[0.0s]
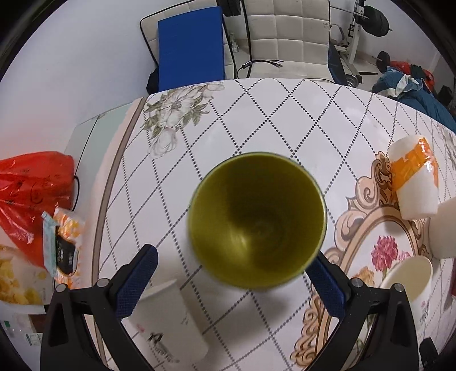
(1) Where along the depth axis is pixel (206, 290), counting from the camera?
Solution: 16.9 centimetres.
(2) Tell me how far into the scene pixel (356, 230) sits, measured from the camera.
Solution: 15.5 centimetres.
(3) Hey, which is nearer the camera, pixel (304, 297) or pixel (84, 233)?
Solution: Pixel (304, 297).
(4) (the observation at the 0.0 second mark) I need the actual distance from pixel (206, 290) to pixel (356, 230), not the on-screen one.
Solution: 18.0 centimetres.
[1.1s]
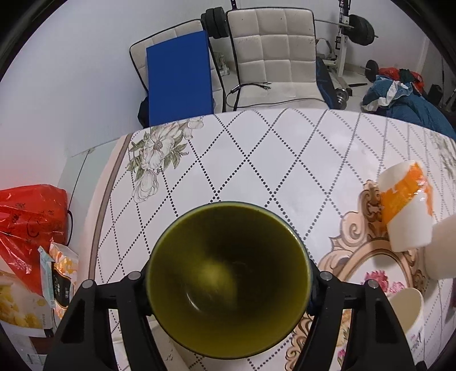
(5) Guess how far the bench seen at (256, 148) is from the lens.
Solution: 22.6 centimetres.
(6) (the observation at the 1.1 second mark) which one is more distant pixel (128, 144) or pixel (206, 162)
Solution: Pixel (128, 144).
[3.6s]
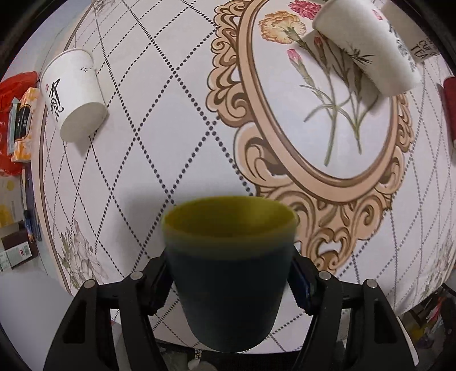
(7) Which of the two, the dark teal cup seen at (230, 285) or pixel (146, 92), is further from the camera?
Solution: Pixel (146, 92).
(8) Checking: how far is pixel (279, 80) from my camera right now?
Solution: 10.9 centimetres.
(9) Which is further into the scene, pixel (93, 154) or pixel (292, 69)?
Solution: Pixel (93, 154).
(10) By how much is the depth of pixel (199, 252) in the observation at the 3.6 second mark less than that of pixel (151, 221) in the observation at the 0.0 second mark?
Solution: 13.7 centimetres.
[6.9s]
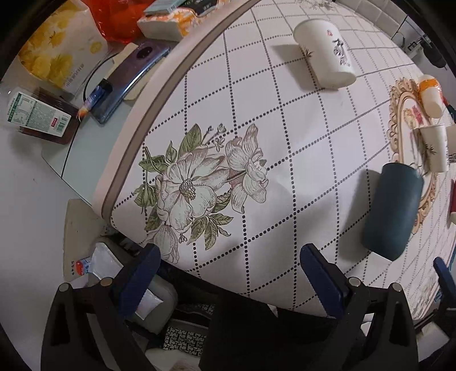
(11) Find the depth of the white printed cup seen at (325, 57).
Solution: 13.1 centimetres.
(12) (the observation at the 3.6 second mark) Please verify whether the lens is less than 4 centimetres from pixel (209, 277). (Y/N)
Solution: N.
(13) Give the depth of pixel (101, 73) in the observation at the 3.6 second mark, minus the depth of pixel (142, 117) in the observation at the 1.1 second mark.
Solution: -60.9 centimetres.
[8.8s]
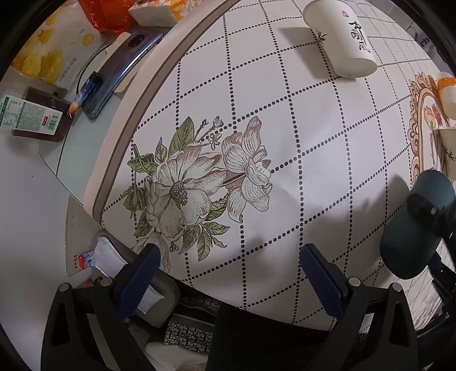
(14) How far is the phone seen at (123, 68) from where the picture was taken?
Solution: 15.6 centimetres.
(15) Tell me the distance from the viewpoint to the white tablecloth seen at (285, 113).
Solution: 14.6 centimetres.
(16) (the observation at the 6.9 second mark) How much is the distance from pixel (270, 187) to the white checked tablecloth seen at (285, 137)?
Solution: 5.8 centimetres.
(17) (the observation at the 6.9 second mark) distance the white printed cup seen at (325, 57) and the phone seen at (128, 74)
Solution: 26.9 centimetres.
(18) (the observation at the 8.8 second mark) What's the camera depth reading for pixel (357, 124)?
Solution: 13.7 centimetres.
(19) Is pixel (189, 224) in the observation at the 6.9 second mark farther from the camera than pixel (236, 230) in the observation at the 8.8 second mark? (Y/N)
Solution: Y.
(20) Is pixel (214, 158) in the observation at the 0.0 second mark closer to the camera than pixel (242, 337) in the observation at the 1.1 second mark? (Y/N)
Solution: N.
